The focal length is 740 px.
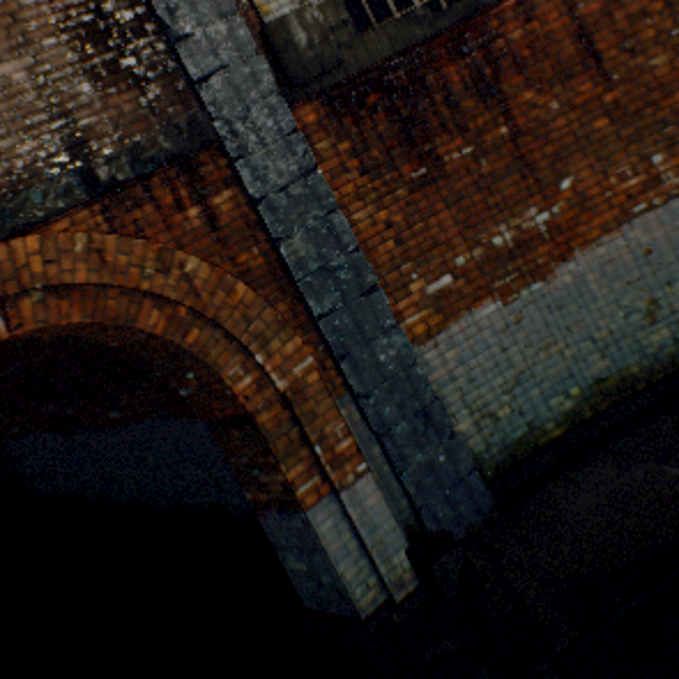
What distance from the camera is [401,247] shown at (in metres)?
6.84

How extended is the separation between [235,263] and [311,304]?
751 mm

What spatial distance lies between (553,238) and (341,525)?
3.29 m

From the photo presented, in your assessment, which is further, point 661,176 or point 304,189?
point 661,176

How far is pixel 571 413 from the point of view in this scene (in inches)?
291

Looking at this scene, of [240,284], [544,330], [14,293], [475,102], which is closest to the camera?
[14,293]

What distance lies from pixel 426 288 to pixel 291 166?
68.4 inches

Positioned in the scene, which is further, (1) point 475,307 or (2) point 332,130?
(1) point 475,307

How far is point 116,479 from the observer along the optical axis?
11924 millimetres

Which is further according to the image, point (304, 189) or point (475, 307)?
point (475, 307)

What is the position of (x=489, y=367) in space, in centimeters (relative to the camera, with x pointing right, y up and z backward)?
(142, -21, -717)

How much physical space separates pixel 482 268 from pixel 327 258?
1.57 m

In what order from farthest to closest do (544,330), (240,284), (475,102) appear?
1. (544,330)
2. (475,102)
3. (240,284)

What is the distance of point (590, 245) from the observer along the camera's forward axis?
23.2ft

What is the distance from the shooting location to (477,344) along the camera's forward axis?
712cm

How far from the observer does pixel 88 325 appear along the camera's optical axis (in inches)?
235

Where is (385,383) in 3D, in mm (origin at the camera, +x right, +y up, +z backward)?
(403, -341, -6703)

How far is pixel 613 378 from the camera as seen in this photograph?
7373mm

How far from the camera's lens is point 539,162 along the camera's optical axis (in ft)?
22.5

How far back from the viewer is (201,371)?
21.3 feet

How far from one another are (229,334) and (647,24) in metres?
4.76

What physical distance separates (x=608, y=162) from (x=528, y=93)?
102 cm

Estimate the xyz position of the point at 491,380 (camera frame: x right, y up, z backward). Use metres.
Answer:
(1.44, -0.34, -7.19)
